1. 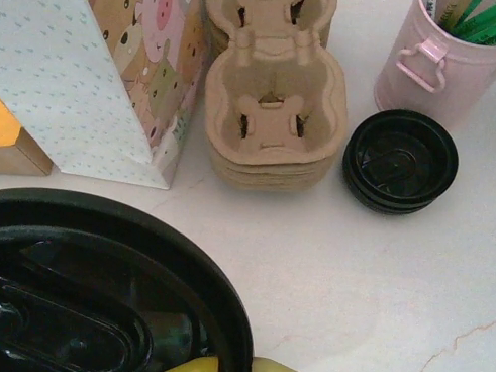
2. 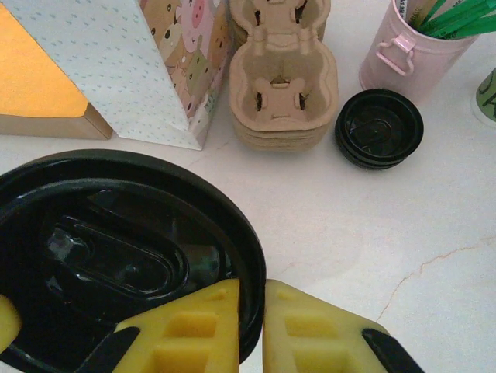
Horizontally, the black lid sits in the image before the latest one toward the right.
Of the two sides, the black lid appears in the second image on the right.
